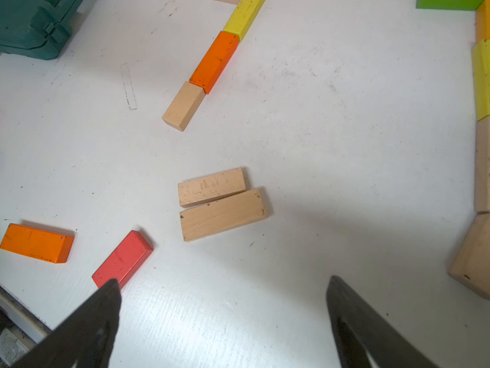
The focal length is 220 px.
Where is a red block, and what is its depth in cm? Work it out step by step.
Location: (121, 265)
Endpoints: (111, 253), (134, 273)
Apparent size = sqrt((134 - 111)^2 + (273 - 253)^2) = 30 px
Actual size: about 3.3 cm
Depth = focal length * actual size / apparent size = 220 * 3.3 / 30 = 24.2 cm
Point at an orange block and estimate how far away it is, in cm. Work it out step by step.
Location: (213, 62)
Endpoints: (199, 86), (231, 34)
Apparent size = sqrt((231 - 199)^2 + (86 - 34)^2) = 61 px
Actual size: about 9.0 cm
Depth = focal length * actual size / apparent size = 220 * 9.0 / 61 = 32.5 cm
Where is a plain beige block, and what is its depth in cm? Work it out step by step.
Location: (236, 211)
Endpoints: (181, 226), (262, 203)
Apparent size = sqrt((262 - 181)^2 + (226 - 203)^2) = 84 px
Actual size: about 8.9 cm
Depth = focal length * actual size / apparent size = 220 * 8.9 / 84 = 23.3 cm
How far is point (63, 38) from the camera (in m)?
0.402
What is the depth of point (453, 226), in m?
0.205
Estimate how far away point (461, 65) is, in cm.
25.6
